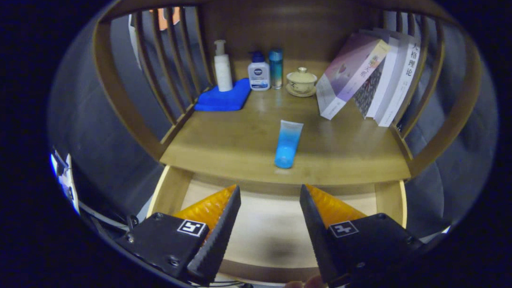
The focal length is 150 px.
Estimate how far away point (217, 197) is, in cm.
11.3
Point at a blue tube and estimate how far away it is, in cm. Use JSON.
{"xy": [287, 144], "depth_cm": 25.0}
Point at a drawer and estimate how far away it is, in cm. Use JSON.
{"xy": [270, 233], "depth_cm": 24.4}
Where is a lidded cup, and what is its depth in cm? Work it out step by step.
Position in the image: (302, 82)
Edge pixels: (286, 80), (316, 83)
Apparent size = √((316 − 286)² + (83 − 80)²) = 30 px
Actual size ≈ 7.9 cm
Depth = focal length × actual size ÷ apparent size = 150 × 7.9 ÷ 30 = 39.5 cm
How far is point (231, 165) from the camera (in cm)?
24.8
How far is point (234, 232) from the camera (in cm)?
24.3
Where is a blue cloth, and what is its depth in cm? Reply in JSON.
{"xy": [223, 98], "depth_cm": 37.5}
